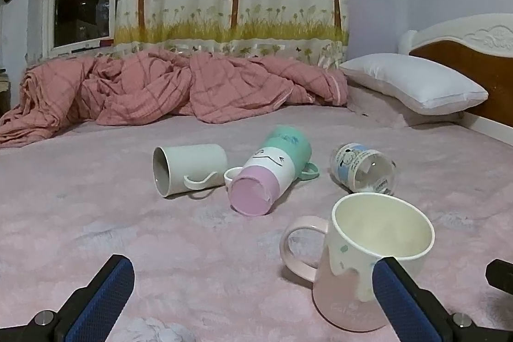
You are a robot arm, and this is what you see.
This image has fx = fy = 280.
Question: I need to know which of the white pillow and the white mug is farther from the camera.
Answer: The white pillow

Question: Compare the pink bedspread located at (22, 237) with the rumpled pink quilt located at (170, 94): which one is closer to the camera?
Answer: The pink bedspread

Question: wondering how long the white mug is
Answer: Around 13.1 cm

